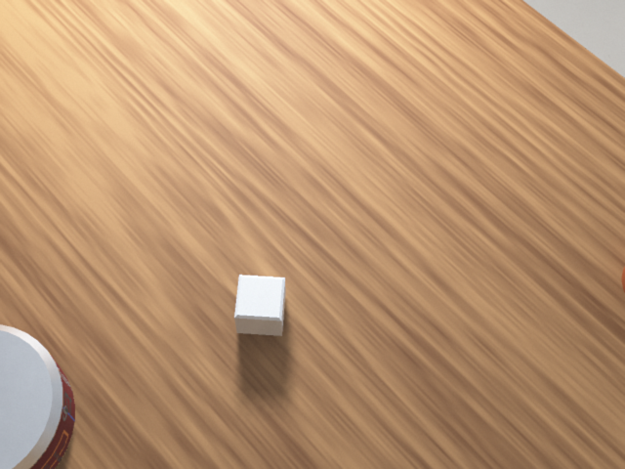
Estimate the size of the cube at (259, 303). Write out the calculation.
Physical span ≈ 3.0 cm
Opposite edges: (258, 333), (261, 276)
Span in the image = √((261 − 258)² + (333 − 276)²) = 57 px
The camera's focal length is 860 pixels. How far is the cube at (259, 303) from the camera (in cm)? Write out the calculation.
Distance from the camera = focal length × physical span ÷ span in the image = 860 × 3.0 ÷ 57 = 45.3 cm
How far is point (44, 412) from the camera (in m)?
0.405
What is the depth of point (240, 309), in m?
0.443
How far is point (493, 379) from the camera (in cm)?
45.3
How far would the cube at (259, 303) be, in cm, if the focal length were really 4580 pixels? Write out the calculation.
Distance from the camera = focal length × physical span ÷ span in the image = 4580 × 3.0 ÷ 57 = 241.1 cm
